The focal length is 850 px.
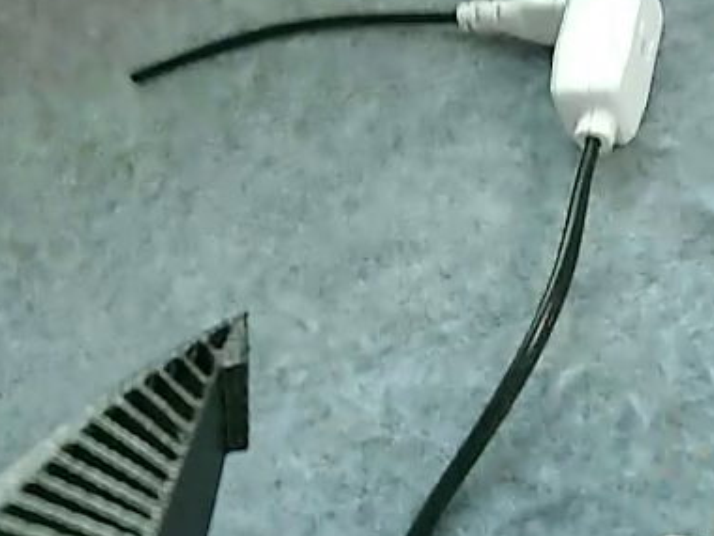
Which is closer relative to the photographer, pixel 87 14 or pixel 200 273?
pixel 200 273

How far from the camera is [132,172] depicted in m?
0.279

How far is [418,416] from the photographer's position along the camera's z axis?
0.739ft

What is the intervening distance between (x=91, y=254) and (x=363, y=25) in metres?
0.120

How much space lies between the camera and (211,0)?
313 millimetres

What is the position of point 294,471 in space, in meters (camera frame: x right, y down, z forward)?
(-0.016, 0.052, 0.225)

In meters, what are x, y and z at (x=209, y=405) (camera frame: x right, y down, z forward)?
(-0.020, 0.018, 0.113)

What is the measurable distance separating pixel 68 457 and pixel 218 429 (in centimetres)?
2.6

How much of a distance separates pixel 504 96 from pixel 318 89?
6.0 cm

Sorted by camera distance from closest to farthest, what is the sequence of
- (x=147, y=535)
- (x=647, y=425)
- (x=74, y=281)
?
(x=147, y=535) < (x=647, y=425) < (x=74, y=281)

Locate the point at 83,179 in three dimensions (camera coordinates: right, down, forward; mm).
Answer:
(-93, -30, 282)

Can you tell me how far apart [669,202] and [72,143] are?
7.54 inches

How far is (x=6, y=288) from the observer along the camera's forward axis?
269mm

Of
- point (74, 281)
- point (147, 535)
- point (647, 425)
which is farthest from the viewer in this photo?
point (74, 281)

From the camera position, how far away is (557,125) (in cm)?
25.4

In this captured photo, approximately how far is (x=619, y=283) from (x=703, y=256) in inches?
0.84

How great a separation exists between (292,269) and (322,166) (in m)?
0.036

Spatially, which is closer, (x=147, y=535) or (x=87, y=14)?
(x=147, y=535)

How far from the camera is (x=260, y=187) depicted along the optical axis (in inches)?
10.44

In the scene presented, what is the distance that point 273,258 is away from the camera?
25.3cm

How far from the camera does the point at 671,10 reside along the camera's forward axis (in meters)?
0.263

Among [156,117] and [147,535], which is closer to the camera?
[147,535]

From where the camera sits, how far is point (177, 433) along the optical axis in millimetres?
106
